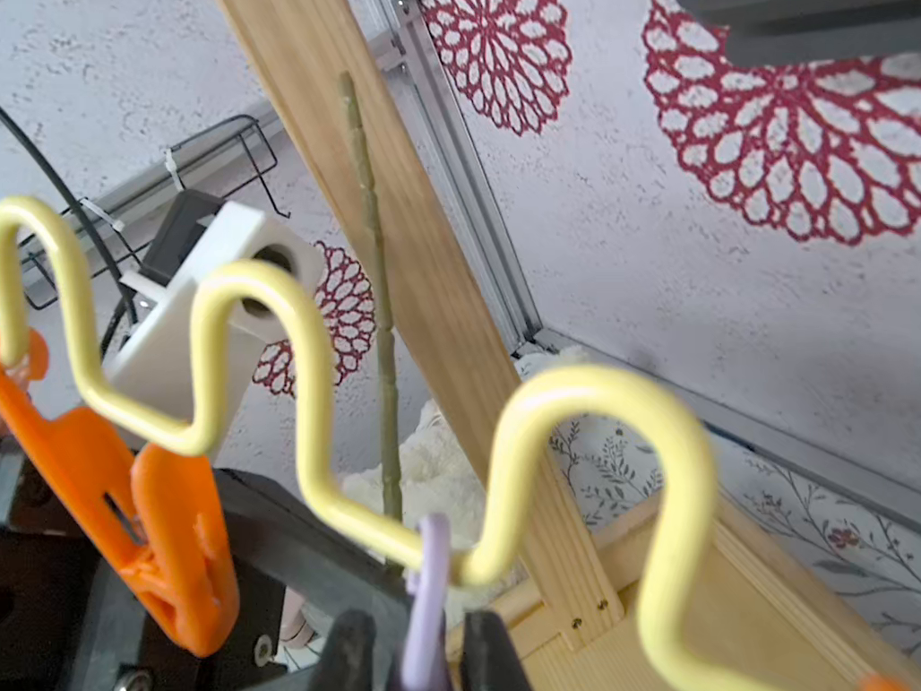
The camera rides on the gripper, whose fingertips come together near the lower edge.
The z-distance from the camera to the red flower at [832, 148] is 361 mm.
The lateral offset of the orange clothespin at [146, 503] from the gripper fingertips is 59 mm left.
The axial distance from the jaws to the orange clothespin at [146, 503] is 35 mm.
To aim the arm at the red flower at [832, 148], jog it 247 mm right and 6 mm up.
